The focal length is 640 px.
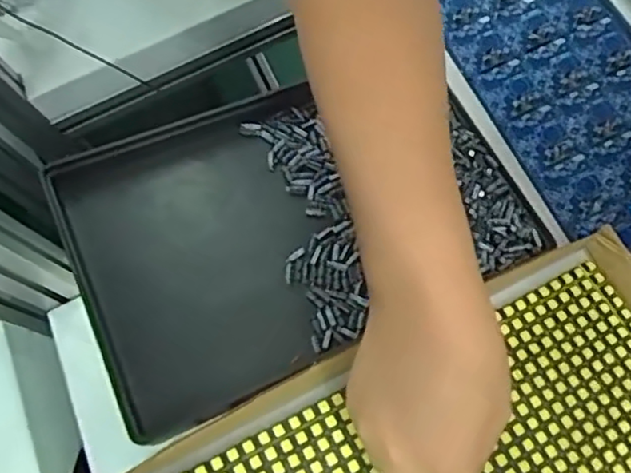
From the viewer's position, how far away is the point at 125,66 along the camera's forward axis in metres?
0.754

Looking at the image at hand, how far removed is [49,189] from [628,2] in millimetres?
458

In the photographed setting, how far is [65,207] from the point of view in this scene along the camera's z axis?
0.438 metres

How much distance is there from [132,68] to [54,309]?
0.977 feet

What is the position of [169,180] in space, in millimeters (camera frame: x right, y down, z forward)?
(-101, -40, 460)

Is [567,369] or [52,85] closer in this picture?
[567,369]

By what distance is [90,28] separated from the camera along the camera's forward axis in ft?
2.348

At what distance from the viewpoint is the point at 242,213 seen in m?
0.448

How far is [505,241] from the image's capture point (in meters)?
0.420

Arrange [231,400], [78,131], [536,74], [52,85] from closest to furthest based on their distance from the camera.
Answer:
1. [231,400]
2. [536,74]
3. [52,85]
4. [78,131]

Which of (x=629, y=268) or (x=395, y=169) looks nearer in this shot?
(x=395, y=169)

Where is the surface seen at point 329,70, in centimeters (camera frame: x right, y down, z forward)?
(0.8, -8.8, 33.9)

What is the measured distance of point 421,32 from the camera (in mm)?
337

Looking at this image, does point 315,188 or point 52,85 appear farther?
point 52,85

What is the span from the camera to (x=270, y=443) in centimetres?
36.3

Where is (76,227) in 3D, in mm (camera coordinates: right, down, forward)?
(-154, -6, 432)

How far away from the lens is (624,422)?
36.5 centimetres

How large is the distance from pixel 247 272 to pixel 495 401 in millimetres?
201

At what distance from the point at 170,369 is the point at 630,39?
1.407 ft

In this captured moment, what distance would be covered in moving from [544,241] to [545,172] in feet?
0.251

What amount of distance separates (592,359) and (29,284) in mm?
471

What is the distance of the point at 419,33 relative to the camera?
33.6cm

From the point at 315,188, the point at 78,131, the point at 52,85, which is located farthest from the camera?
the point at 78,131
